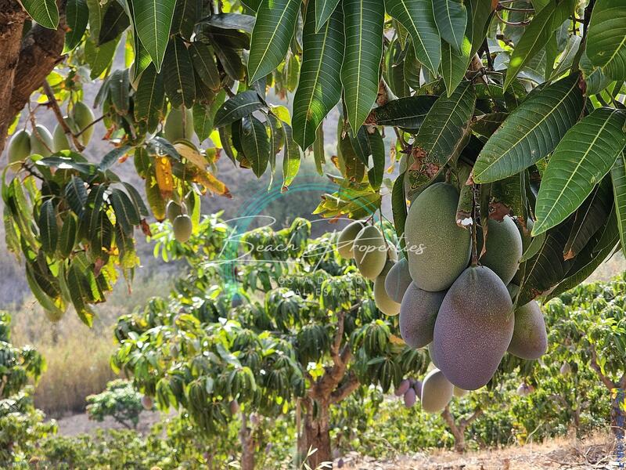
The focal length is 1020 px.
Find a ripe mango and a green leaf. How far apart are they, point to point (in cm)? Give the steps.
Ripe mango: at (473, 327), depth ≈ 106.0 cm
Green leaf: at (530, 131), depth ≈ 100.5 cm
Difference in the image plane ≈ 20.5 cm
Depth difference = 106.0 − 100.5 = 5.5 cm
Total distance = √(difference in the image plane² + depth difference²) = √(20.5² + 5.5²) = 21.2 cm
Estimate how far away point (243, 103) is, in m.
1.584
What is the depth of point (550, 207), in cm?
95.4
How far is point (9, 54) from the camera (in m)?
1.566
